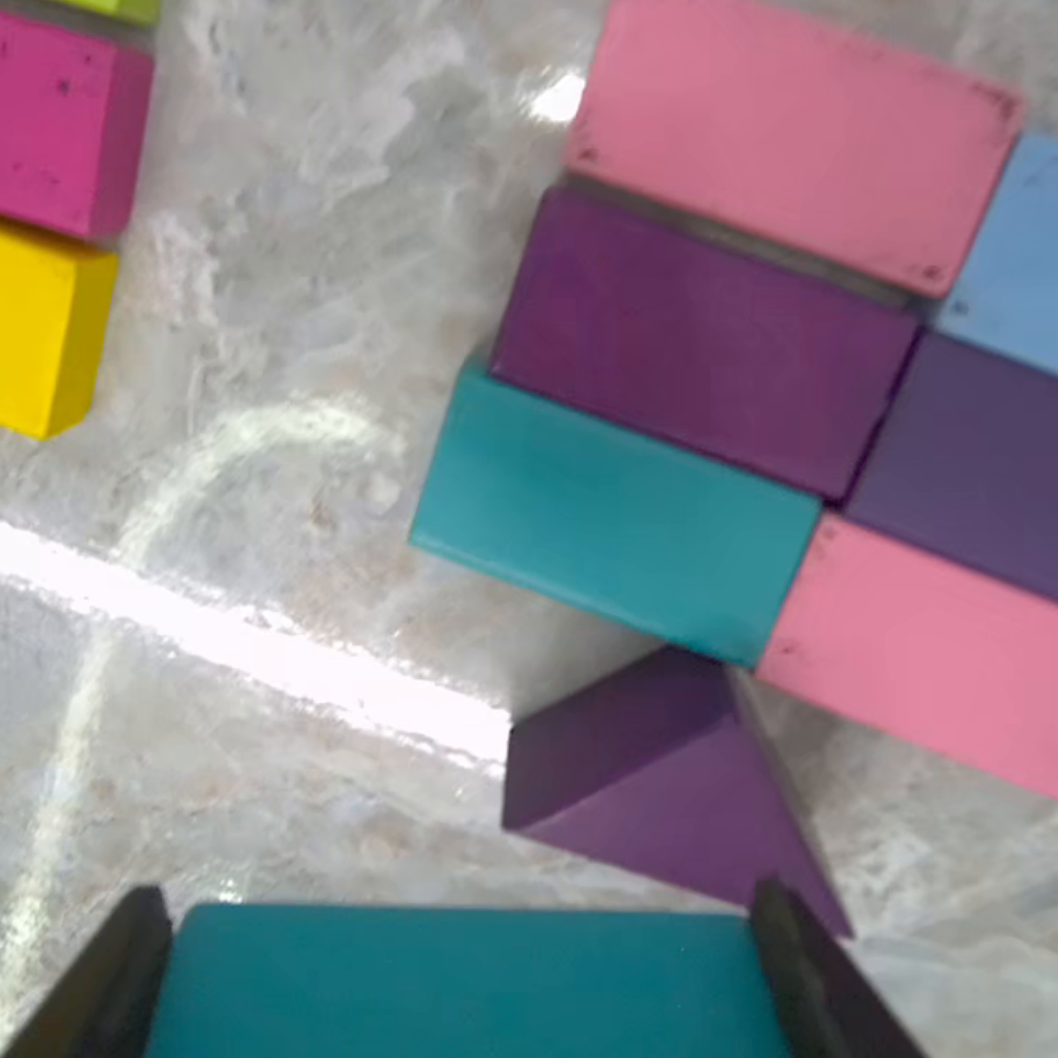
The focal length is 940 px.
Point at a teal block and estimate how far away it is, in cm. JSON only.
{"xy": [573, 508], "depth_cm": 15.1}
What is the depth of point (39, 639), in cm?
18.2
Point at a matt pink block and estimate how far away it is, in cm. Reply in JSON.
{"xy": [825, 140], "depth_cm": 13.5}
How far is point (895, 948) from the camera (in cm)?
17.8
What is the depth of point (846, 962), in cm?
7.6
